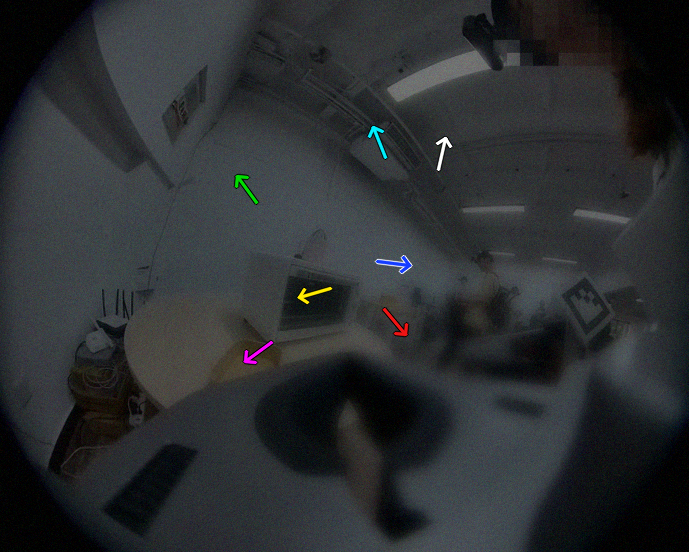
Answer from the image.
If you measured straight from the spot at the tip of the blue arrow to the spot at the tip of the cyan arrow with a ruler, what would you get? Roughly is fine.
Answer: around 10 feet
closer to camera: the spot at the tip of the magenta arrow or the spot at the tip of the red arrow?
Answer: the spot at the tip of the magenta arrow
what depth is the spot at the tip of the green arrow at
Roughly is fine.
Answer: around 5 feet
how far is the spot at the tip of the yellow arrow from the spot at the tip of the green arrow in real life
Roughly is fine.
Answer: around 6 feet
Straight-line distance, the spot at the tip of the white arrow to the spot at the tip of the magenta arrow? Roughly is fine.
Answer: around 11 feet
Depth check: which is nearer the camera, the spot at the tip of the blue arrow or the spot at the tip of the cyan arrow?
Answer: the spot at the tip of the cyan arrow
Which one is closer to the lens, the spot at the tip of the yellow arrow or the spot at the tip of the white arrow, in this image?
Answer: the spot at the tip of the yellow arrow
